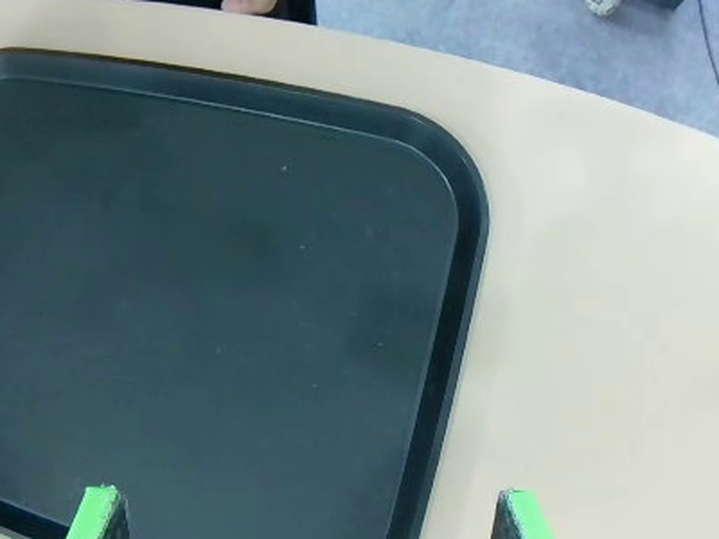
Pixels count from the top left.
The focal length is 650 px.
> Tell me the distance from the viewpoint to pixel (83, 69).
Maybe 34.6 cm.
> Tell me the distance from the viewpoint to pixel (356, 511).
Maybe 30.2 cm.
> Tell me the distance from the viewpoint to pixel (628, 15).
Maybe 137.7 cm.
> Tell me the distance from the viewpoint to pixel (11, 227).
Maybe 33.1 cm.
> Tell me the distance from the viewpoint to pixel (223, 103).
Maybe 34.7 cm.
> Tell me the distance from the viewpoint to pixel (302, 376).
Maybe 31.6 cm.
